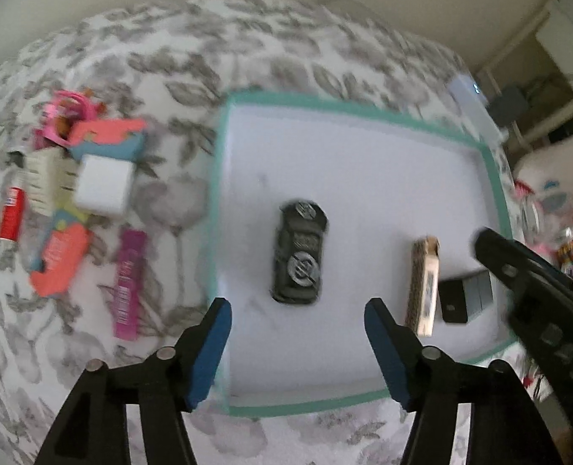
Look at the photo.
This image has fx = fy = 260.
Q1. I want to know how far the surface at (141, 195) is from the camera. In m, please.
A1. Maybe 0.183m.

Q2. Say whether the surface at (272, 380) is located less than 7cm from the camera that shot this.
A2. no

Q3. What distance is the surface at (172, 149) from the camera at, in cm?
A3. I'd say 19.6cm.

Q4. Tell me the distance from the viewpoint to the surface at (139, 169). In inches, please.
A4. It's 7.4in away.

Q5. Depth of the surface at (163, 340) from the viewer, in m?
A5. Around 0.162m.

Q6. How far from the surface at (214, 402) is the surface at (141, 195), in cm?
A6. Around 16.9cm.

